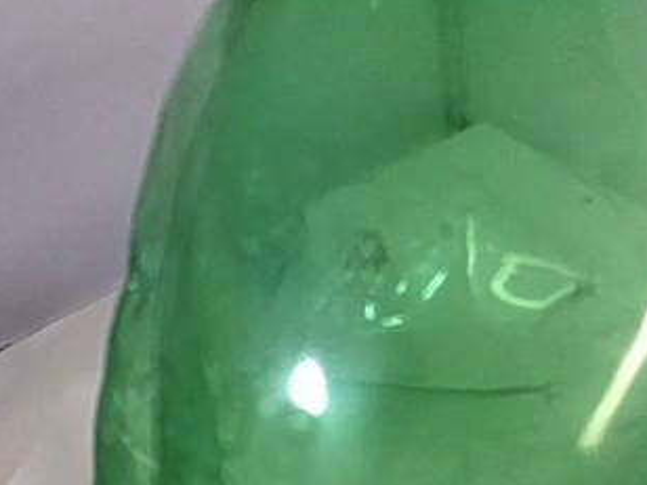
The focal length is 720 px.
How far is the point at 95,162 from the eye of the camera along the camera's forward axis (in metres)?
0.722

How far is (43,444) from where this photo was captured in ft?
1.830

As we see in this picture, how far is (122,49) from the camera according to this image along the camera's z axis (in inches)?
26.90

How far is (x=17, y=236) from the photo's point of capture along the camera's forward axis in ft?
2.314

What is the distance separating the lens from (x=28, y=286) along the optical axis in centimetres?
73.6

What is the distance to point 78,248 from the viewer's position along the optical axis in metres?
0.752
